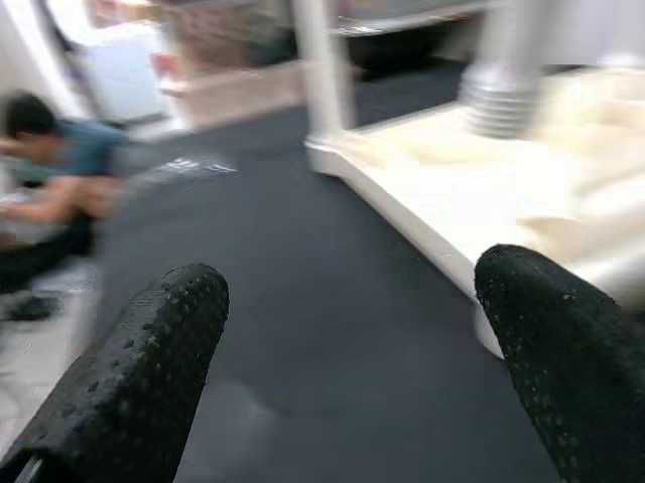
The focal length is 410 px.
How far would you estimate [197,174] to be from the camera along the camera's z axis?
56.4 centimetres

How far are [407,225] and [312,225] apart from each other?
98 mm

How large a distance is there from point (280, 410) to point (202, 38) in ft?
3.482

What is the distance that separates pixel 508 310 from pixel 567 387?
2.2 cm

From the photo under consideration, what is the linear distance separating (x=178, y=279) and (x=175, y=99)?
3.649 ft

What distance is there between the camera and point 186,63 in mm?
1076

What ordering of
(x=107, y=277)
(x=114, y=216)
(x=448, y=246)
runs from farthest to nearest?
(x=114, y=216) > (x=107, y=277) > (x=448, y=246)

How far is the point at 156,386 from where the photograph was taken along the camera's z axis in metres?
0.065

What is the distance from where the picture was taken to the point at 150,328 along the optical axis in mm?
67

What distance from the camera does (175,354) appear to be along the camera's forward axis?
71mm

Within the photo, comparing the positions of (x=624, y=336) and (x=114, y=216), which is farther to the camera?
(x=114, y=216)

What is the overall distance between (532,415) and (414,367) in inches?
6.77

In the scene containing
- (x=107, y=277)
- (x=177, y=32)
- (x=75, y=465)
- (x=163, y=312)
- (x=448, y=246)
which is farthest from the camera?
(x=177, y=32)

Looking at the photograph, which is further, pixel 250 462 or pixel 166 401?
pixel 250 462

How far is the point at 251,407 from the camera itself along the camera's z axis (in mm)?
246

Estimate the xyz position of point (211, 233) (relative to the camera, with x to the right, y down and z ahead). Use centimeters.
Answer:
(-12.0, -0.7, 42.8)

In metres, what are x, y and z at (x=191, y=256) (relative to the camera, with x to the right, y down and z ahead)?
(-0.130, 0.015, 0.399)

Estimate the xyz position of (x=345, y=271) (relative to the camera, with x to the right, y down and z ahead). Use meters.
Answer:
(0.016, 0.025, 0.335)

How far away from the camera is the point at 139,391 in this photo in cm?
6.1

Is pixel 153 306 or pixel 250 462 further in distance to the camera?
pixel 250 462

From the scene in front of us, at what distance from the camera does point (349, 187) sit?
1.495 feet

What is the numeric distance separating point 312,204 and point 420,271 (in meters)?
0.162

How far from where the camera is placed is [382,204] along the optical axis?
0.388 meters
